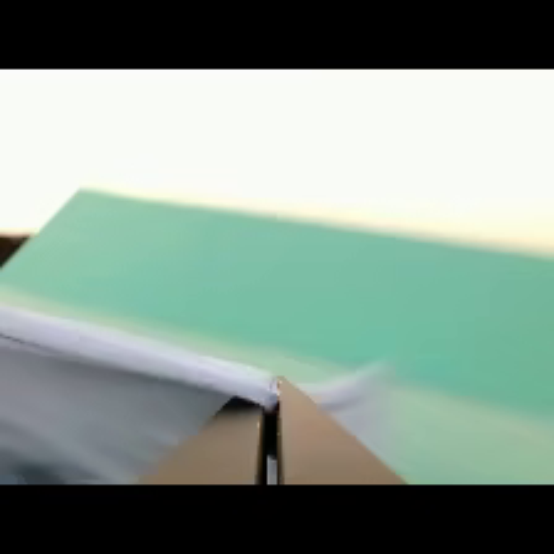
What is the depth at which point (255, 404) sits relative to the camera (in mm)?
145

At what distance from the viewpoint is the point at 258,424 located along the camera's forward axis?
0.436 ft

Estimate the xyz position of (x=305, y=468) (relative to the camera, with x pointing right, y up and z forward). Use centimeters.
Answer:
(1.3, -3.1, 11.0)

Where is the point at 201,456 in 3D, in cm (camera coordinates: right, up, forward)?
(-0.8, -3.0, 11.5)

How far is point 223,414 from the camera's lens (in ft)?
0.454

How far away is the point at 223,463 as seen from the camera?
11.2cm

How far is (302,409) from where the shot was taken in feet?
0.464

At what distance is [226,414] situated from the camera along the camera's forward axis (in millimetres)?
138

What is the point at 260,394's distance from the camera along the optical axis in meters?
0.150

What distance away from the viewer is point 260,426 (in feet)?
0.436

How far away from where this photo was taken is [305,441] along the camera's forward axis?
122mm
